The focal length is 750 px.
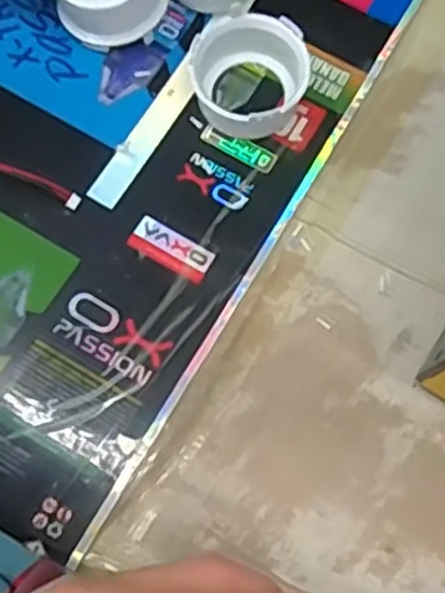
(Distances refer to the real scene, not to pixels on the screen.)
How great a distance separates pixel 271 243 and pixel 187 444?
0.098m

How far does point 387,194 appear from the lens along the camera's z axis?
35.0 centimetres

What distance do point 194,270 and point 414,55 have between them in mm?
153

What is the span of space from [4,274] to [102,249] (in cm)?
4.4

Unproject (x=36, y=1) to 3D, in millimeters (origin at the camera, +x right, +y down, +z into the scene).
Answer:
(-93, -147, 377)

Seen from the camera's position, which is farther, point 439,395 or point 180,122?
point 180,122

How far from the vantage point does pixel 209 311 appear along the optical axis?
33.1 centimetres

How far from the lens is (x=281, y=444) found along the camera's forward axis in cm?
31.7

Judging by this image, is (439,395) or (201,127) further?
(201,127)

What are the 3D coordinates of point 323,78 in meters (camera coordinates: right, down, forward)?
(0.049, -0.106, 0.364)

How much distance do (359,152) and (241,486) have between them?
0.164m

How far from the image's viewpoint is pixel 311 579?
11.85 inches

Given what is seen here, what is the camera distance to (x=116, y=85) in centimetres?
36.3

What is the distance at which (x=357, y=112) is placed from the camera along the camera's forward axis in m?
0.360

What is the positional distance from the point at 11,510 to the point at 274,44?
0.780 ft

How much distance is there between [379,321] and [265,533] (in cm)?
10.4

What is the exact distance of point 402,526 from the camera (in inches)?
12.12

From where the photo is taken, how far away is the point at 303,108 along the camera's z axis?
1.183 feet

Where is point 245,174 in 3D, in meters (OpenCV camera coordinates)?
(0.011, -0.057, 0.353)

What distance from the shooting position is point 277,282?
0.337 metres

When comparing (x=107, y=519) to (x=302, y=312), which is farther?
(x=302, y=312)
